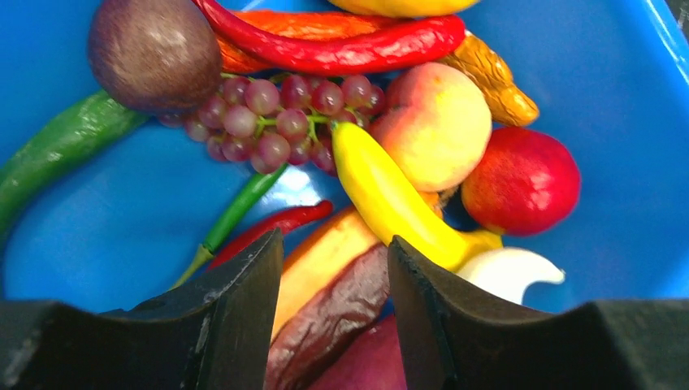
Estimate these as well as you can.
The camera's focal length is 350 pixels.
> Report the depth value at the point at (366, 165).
Roughly 7.6 in.
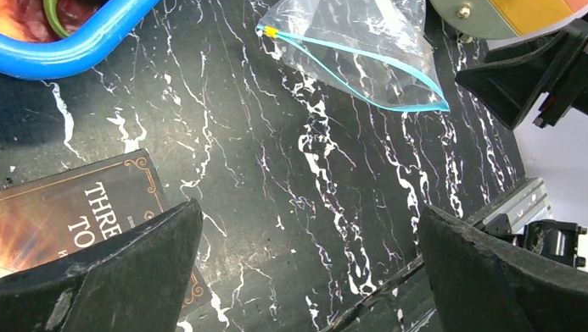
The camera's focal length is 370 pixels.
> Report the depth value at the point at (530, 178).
Roughly 30.1 in.
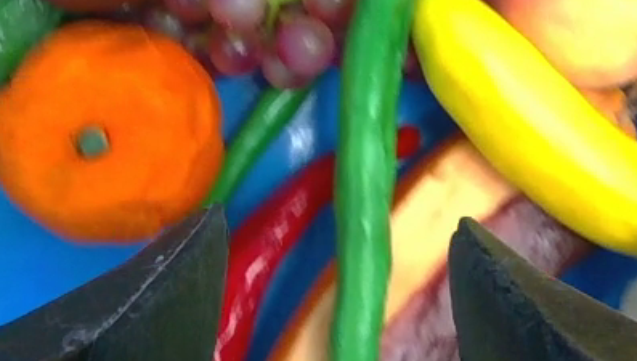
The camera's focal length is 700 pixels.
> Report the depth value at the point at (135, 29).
Roughly 8.4 in.
